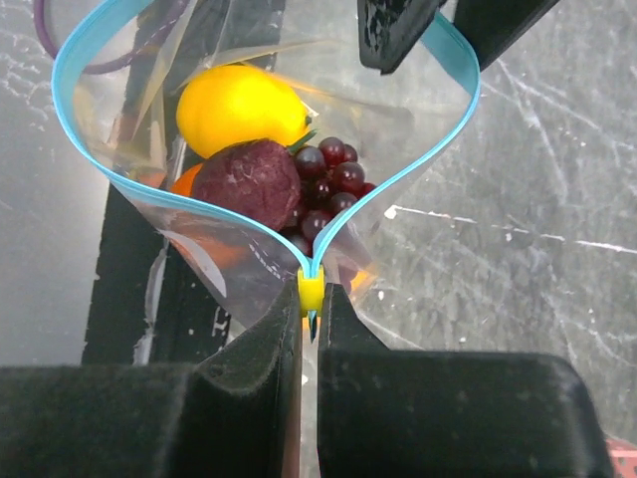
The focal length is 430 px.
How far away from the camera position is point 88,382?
0.033 m

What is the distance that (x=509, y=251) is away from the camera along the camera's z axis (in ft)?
1.391

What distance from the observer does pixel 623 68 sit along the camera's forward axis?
439mm

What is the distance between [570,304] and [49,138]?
1.682 ft

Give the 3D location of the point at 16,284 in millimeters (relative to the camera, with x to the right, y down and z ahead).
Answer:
(-250, 37, 365)

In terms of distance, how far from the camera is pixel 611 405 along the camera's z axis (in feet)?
1.446

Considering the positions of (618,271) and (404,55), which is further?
(618,271)

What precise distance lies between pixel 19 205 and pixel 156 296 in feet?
0.439

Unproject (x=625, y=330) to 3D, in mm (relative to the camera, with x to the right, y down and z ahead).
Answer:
(326, 97, 442)

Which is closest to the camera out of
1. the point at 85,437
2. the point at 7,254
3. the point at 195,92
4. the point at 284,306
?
the point at 85,437

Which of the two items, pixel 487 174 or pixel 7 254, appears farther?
pixel 487 174

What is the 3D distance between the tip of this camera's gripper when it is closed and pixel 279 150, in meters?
0.108

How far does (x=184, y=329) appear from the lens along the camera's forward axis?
383 mm

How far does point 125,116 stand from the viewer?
0.351m

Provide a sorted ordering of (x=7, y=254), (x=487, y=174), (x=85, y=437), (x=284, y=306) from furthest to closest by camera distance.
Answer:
1. (x=487, y=174)
2. (x=7, y=254)
3. (x=284, y=306)
4. (x=85, y=437)

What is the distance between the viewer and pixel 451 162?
1.363ft

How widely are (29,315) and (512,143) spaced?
1.529 ft

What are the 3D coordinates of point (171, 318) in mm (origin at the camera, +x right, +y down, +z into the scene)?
(-128, 69, 381)

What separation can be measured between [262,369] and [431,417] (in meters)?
0.048

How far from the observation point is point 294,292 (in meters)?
0.128

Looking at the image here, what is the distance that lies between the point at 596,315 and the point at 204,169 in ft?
1.388

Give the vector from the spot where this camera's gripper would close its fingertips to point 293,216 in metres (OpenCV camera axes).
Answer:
(-0.015, -0.031, 0.102)

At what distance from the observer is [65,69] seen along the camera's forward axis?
6.19 inches

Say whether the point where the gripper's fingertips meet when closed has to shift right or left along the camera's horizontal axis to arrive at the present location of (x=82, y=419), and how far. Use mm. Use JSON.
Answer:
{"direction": "left", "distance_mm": 17}

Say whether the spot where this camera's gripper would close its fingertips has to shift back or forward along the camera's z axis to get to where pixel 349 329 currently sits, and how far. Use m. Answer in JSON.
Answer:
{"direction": "back", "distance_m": 0.052}

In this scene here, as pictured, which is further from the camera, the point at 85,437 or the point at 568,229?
the point at 568,229

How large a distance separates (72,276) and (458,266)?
347 mm
